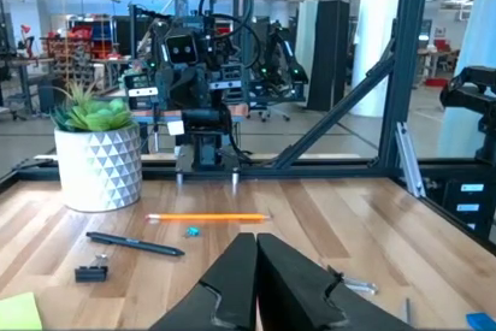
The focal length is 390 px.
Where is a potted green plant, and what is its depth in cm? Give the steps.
Position in the image: (96, 128)
Edges: (57, 150), (138, 139)
Apparent size = √((138 − 57)² + (150 − 139)²) = 82 px
True size ≈ 12.4 cm
Depth = focal length × true size / apparent size = 390 × 12.4 / 82 = 59.0 cm
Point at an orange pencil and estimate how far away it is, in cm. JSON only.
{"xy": [166, 217], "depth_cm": 59.6}
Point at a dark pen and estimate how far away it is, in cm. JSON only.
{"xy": [101, 237], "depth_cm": 52.3}
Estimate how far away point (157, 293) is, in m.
0.414
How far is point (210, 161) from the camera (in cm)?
76.1
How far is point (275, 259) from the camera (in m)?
0.087
